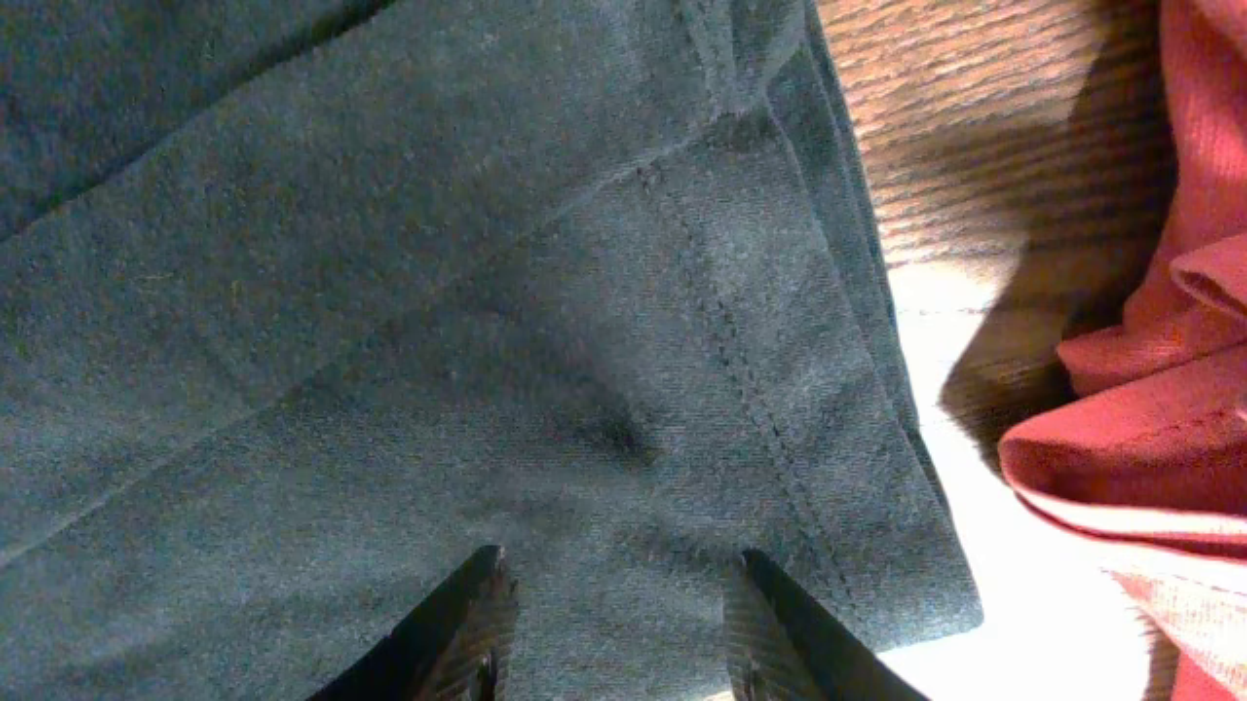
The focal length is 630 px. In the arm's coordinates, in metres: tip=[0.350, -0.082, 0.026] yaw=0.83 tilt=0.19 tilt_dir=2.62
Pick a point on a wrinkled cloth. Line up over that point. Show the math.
Wrinkled cloth: at (443, 289)
Spot straight below the gripper: (625, 484)
Gap right in the picture ≈ -0.035 m
Gap up in the picture ≈ 0.038 m
Picture right, in the arm's axes = (cos(yaw), sin(yaw)) = (cos(0.83), sin(0.83)) = (0.675, 0.738)
Picture up, in the arm's axes = (-sin(yaw), cos(yaw)) = (-0.738, 0.675)
Move = gap right × picture right + gap up × picture up = -0.035 × (0.675, 0.738) + 0.038 × (-0.738, 0.675) = (-0.052, 0.000) m
Goal = tip + move = (0.350, -0.082) + (-0.052, 0.000) = (0.298, -0.082) m
Length of the move = √((-0.052)² + 0.000²) = 0.052 m
Lined up before moving (within 0.02 m)? 0.052 ≥ 0.02, so no
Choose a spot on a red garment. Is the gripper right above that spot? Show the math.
Red garment: at (1127, 460)
Spot straight below the gripper: (625, 484)
Gap right in the picture ≈ 0.083 m
Gap up in the picture ≈ 0.015 m
Picture right, in the arm's axes = (cos(yaw), sin(yaw)) = (cos(0.83), sin(0.83)) = (0.675, 0.738)
Picture up, in the arm's axes = (-sin(yaw), cos(yaw)) = (-0.738, 0.675)
Move = gap right × picture right + gap up × picture up = 0.083 × (0.675, 0.738) + 0.015 × (-0.738, 0.675) = (0.045, 0.071) m
Goal = tip + move = (0.350, -0.082) + (0.045, 0.071) = (0.395, -0.011) m
Length of the move = √(0.045² + 0.071²) = 0.084 m
Lined up (within 0.02 m)? 0.084 ≥ 0.02, so no
